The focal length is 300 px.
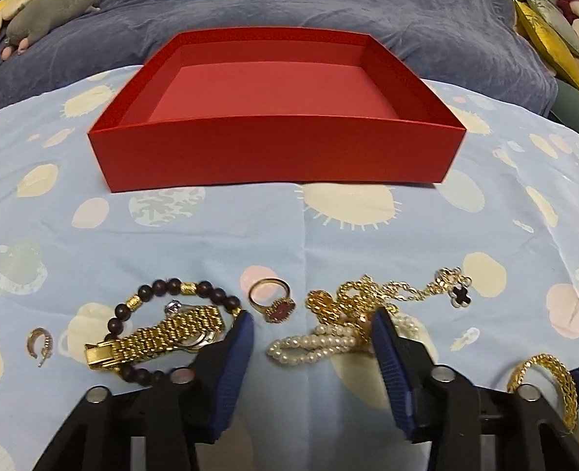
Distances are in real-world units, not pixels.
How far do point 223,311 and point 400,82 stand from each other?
0.826 ft

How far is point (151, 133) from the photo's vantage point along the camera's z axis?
0.498 ft

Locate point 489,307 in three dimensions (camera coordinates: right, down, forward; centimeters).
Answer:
(11.4, 4.2, 14.3)

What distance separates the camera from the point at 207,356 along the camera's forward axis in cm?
8.8

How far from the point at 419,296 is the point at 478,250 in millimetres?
64

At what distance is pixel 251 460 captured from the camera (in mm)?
94

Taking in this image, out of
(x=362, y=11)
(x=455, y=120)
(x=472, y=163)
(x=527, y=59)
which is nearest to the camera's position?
(x=455, y=120)

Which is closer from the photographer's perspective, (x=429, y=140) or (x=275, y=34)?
(x=429, y=140)

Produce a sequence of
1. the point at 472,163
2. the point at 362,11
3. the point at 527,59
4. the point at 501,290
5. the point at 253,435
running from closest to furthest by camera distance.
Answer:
1. the point at 253,435
2. the point at 501,290
3. the point at 472,163
4. the point at 362,11
5. the point at 527,59

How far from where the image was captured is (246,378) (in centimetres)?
11.7

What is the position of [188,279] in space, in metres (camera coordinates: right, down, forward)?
(-0.051, 0.021, 0.145)

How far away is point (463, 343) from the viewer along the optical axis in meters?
0.130

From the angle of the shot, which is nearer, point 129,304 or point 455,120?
point 129,304

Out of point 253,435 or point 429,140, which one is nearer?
point 253,435

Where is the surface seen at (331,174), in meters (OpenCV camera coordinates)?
(0.027, -0.039, 0.190)

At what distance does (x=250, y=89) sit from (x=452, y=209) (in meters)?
0.223

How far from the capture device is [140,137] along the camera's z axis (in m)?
0.152

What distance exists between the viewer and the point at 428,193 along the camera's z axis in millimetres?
201

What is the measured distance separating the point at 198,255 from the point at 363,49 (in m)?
0.331

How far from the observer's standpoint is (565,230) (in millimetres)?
193

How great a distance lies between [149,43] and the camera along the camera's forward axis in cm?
62.1

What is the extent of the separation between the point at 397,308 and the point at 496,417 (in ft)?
0.285

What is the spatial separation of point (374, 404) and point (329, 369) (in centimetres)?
2.6
